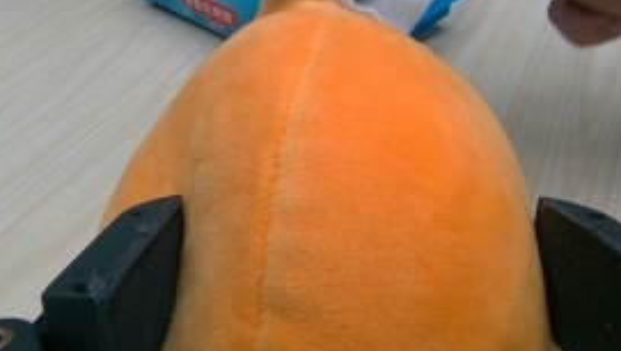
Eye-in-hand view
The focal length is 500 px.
[request] Tell which is farther away: the point at (347, 349) or the point at (317, 24).
[reply] the point at (317, 24)
[request] what depth is the plush toy seen at (344, 239) at
[reply] approximately 7.2 cm
[request] Depth check: which is nearer the camera, the point at (150, 118) or the point at (326, 205)?
[reply] the point at (326, 205)
